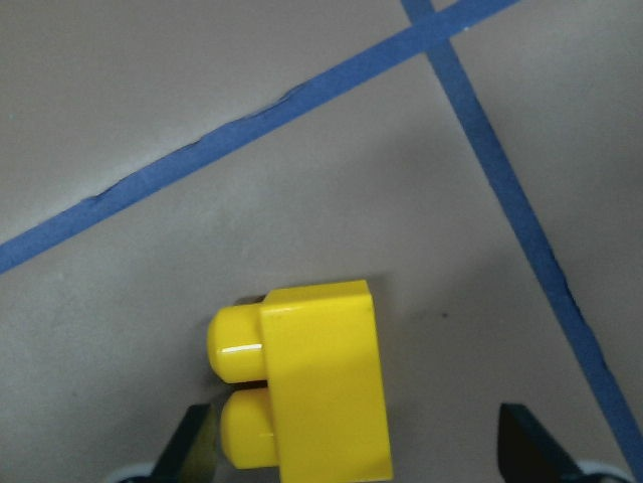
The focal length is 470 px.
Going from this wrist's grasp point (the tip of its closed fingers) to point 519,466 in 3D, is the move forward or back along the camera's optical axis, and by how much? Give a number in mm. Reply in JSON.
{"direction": "back", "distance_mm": 31}

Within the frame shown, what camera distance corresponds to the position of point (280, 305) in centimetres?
15.2

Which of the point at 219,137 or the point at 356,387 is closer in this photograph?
the point at 356,387

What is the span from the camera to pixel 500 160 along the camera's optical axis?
176 millimetres

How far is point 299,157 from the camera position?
0.176m

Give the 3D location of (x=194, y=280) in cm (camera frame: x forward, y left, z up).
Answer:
(18.1, 5.0, -1.4)

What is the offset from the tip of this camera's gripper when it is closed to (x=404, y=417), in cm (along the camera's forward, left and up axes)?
(2.4, -1.9, -1.1)

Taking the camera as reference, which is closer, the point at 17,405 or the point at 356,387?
the point at 356,387

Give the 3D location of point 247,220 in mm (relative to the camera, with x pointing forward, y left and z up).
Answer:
(179, 29, 9)

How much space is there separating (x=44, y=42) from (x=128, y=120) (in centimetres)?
4.2

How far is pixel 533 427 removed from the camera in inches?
5.02

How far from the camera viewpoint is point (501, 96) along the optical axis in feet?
0.570

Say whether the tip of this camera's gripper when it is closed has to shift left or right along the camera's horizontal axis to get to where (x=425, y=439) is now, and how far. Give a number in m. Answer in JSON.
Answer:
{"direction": "right", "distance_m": 0.028}

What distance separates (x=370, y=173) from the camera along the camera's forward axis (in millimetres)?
177

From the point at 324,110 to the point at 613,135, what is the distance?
0.358 feet

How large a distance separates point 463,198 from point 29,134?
0.167 m

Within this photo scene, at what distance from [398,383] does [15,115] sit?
17.9 cm

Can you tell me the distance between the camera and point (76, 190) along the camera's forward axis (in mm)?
178

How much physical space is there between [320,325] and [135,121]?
104 mm

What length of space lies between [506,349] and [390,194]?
0.076m

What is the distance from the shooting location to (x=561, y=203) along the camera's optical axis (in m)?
0.177

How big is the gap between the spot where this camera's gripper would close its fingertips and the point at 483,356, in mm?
56

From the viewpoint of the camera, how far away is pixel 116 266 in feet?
0.592

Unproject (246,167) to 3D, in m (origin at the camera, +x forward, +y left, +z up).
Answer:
(0.177, 0.029, 0.029)

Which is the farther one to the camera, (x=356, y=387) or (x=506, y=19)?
(x=506, y=19)
